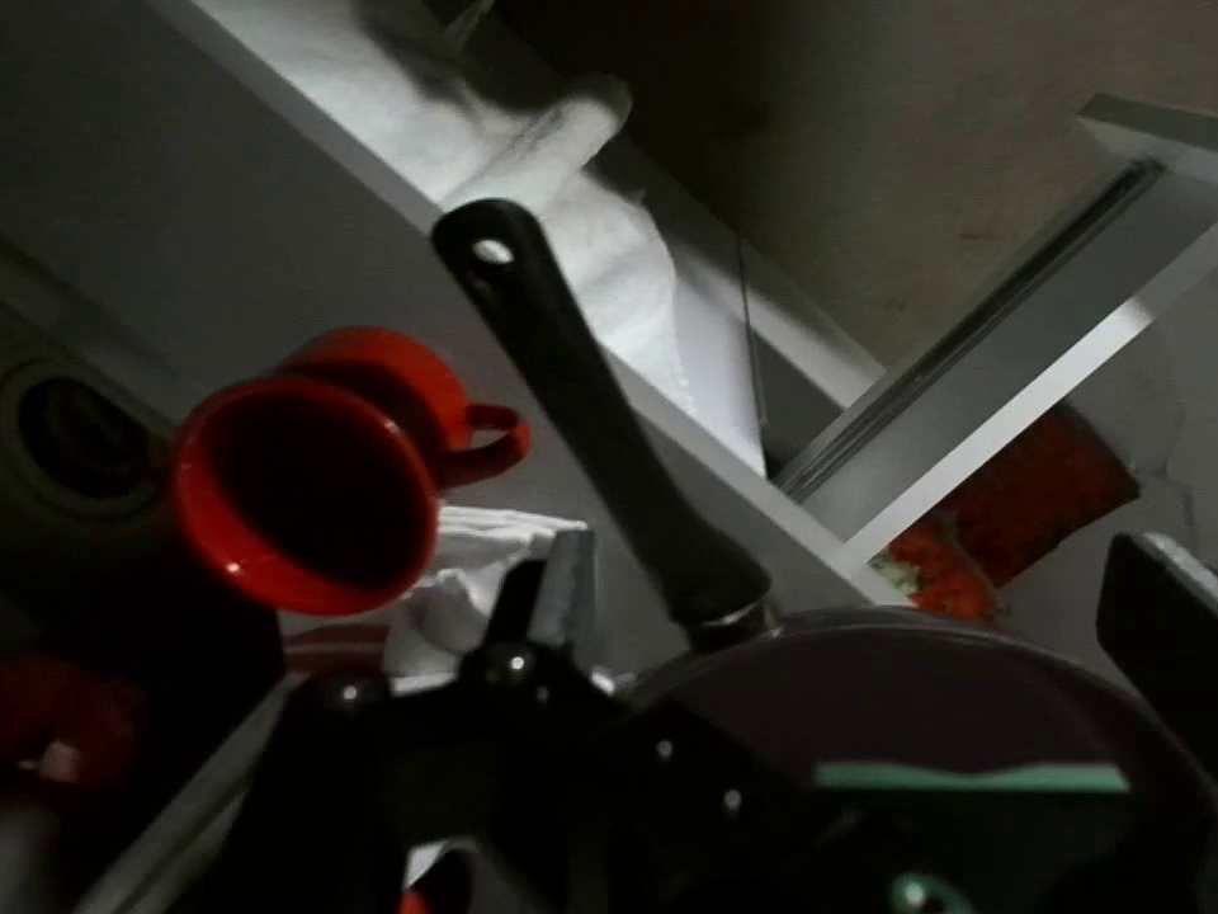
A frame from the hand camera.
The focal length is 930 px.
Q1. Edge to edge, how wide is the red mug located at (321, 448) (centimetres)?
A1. ~11 cm.

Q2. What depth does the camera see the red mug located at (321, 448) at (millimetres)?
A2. ~349 mm.

